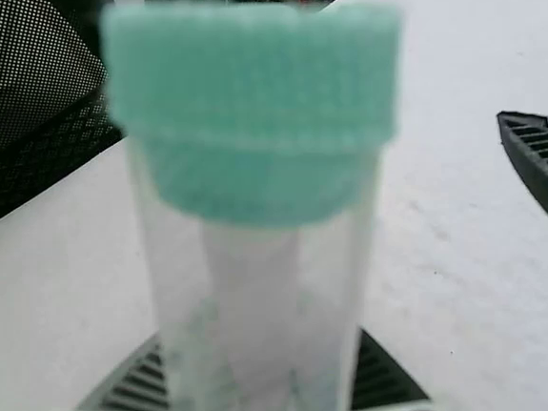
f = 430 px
What's the range from the camera to the spot at column 374, row 320?
=> 23.4 cm.
Is the spot at column 524, row 306 farther from the camera than the spot at column 467, row 133?
=> No.
How far apart are the spot at column 400, row 205 and the spot at column 467, row 133 in real space, point to point?
=> 8.0 cm.
quick check: the spot at column 427, row 318 or the spot at column 400, row 205 closer to cam?
=> The spot at column 427, row 318.
